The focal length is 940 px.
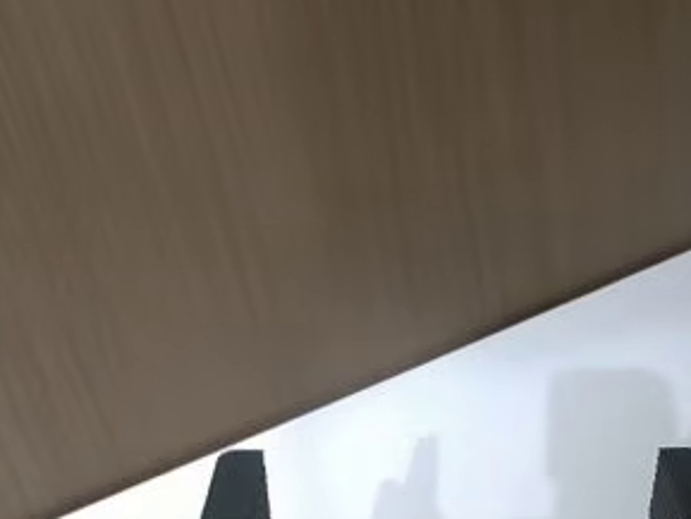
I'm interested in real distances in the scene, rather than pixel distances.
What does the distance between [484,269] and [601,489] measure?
13.5cm

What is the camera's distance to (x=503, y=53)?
40.5cm

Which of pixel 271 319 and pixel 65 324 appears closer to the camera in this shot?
pixel 65 324

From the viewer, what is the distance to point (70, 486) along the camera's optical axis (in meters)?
0.39

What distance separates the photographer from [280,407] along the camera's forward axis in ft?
1.39

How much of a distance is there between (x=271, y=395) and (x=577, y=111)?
191 mm

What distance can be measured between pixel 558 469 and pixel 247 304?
5.64 inches

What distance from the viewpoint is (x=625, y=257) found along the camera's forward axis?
479mm

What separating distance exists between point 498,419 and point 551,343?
6.0 cm

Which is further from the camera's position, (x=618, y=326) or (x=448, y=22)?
(x=618, y=326)

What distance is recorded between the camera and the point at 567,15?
412 millimetres

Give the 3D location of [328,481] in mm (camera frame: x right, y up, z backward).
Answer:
(-6, -88, -371)

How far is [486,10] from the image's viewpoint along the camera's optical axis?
0.39m

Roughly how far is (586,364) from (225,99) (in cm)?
19.0

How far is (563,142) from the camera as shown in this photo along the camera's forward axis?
43.6cm

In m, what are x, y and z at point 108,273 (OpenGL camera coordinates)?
(-0.089, -0.006, -0.367)

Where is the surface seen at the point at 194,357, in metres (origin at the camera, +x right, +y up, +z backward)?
(-0.062, -0.041, -0.396)

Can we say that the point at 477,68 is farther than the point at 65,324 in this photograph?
Yes

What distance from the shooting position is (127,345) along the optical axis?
0.38 metres

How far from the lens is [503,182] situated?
0.43 m

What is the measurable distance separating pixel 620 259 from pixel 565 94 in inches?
3.98
